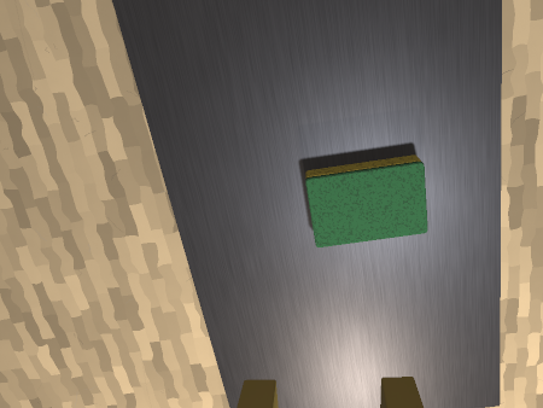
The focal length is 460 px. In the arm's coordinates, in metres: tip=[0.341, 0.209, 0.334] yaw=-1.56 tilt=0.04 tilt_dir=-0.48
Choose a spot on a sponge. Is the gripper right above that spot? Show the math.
Sponge: pixel (367, 200)
Spot straight below the gripper: (315, 143)
Gap right in the image: about 0.044 m
Gap up in the image: about -0.046 m
Image right, in the arm's axes = (cos(yaw), sin(yaw)) = (cos(-1.56), sin(-1.56)) = (0.011, -1.000)
Image up, in the arm's axes = (-sin(yaw), cos(yaw)) = (1.000, 0.011)
Move = gap right * image right + gap up * image up = 0.044 * (0.011, -1.000) + (-0.046) * (1.000, 0.011) = (-0.046, -0.045) m
Goal = tip + move = (0.341, 0.209) + (-0.046, -0.045) = (0.295, 0.164) m
Length of the move = sqrt((-0.046)^2 + (-0.045)^2) = 0.064 m
Lined up (within 0.02 m)? 0.064 >= 0.02, so no
